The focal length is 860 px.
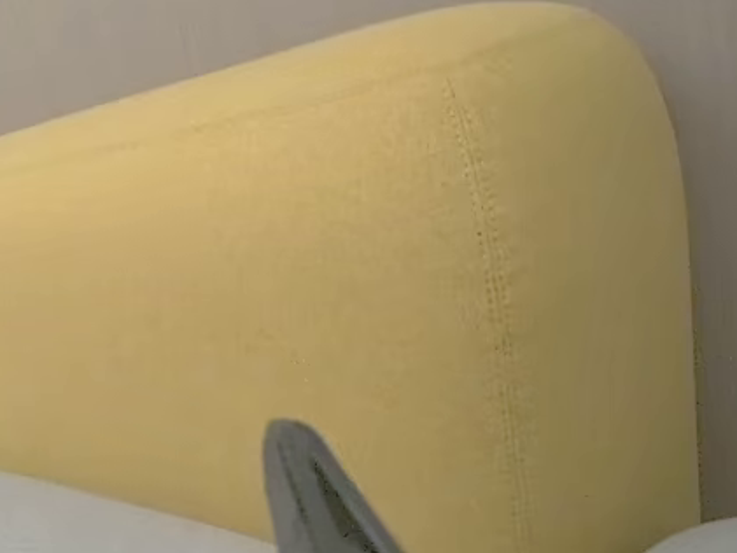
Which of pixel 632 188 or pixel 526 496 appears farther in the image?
pixel 632 188

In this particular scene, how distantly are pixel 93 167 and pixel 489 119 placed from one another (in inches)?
13.45

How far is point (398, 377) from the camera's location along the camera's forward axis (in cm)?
59.1

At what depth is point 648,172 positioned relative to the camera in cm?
69.5

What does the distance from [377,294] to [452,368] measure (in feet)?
0.215

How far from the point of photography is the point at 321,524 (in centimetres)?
8.8

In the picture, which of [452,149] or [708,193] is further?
[708,193]

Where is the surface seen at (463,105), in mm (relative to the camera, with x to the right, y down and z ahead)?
(52, -101, 570)

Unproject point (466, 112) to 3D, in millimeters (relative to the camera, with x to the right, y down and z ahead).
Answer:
(54, -96, 568)

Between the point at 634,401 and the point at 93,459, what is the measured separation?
46.4cm

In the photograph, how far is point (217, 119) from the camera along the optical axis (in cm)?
66.6

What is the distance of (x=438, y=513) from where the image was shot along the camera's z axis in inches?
23.80

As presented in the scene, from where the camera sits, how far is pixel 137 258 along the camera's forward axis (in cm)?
69.4

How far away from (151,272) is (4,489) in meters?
0.279

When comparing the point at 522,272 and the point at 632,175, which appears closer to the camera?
the point at 522,272

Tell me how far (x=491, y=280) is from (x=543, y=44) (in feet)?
0.565

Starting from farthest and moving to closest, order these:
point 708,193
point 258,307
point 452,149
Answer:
point 708,193, point 258,307, point 452,149

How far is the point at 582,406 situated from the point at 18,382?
0.543 metres

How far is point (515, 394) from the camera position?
0.582 metres

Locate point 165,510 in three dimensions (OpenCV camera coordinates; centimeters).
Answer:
(-17.7, 21.2, 75.5)

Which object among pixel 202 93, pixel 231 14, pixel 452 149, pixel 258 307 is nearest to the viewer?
pixel 452 149

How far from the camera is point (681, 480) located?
754mm

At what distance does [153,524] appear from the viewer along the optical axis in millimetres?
672
